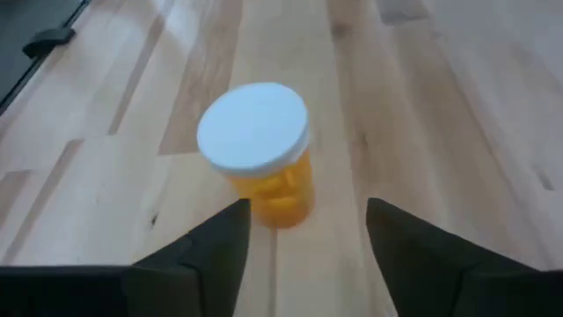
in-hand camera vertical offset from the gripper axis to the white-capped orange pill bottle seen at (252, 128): 1.1 inches up
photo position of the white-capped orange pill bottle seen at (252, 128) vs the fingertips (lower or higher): higher
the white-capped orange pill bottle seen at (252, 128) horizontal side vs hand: left
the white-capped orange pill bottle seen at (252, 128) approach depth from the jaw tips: 0.5 inches
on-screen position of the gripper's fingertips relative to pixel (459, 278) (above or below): above
